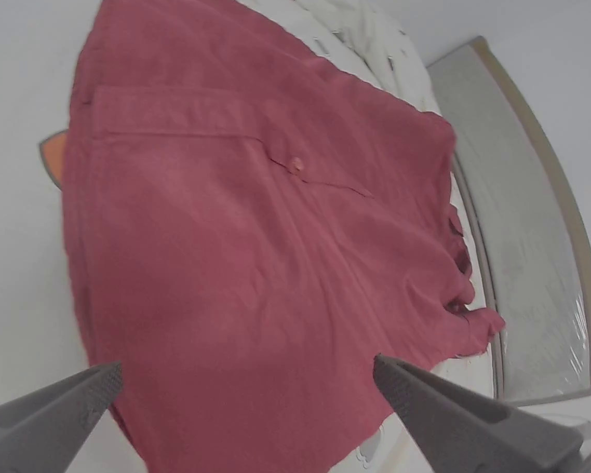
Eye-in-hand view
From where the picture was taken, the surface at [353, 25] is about 48.6 cm away.
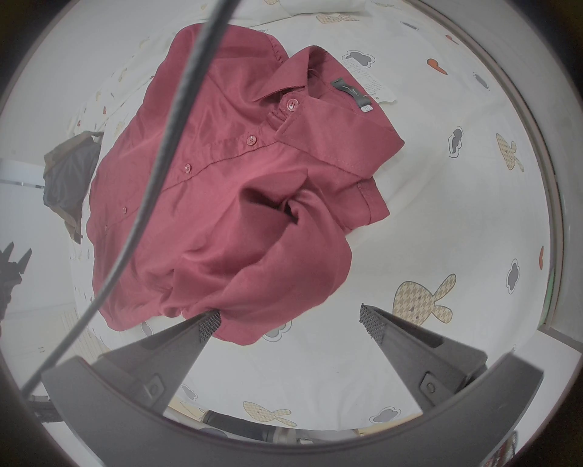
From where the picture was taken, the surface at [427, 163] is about 12.2 cm away.
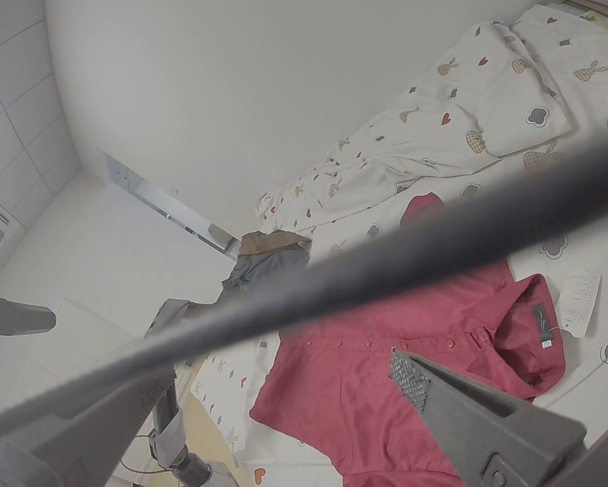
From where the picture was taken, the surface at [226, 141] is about 148.4 cm away.
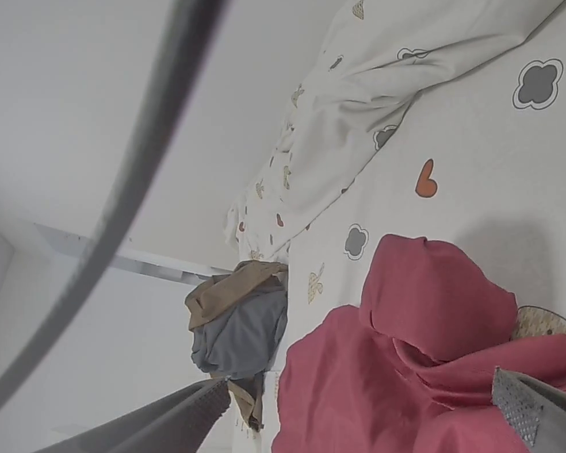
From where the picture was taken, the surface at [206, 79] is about 98.6 cm away.
